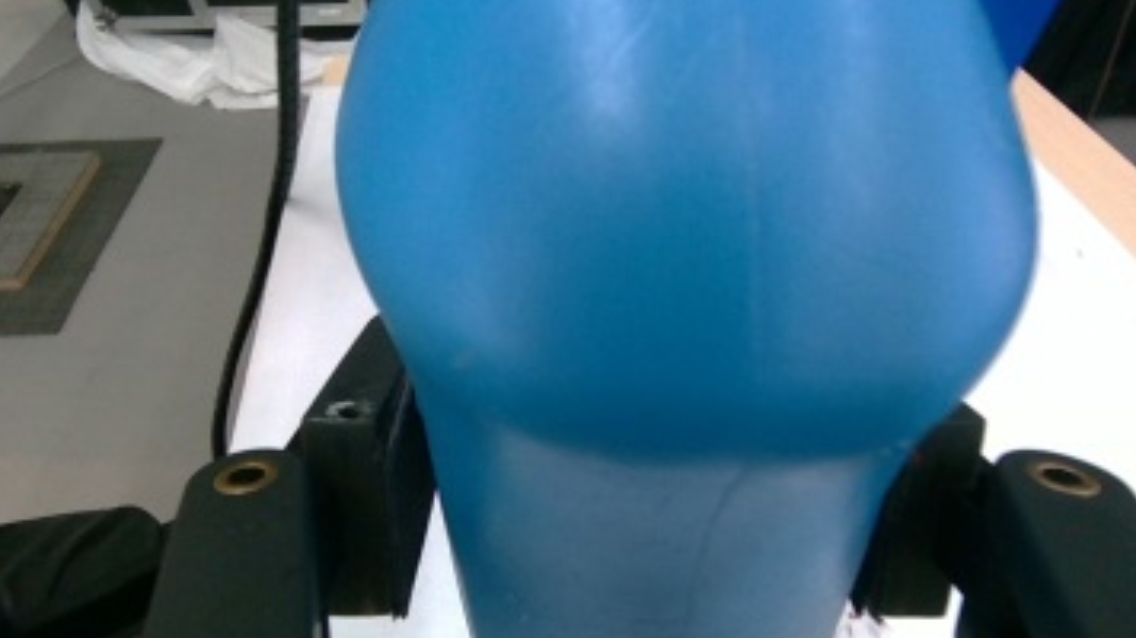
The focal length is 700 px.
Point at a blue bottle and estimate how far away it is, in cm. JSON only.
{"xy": [687, 192], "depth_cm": 4.6}
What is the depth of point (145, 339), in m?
1.23
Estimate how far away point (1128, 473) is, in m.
0.31
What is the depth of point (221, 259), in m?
1.36
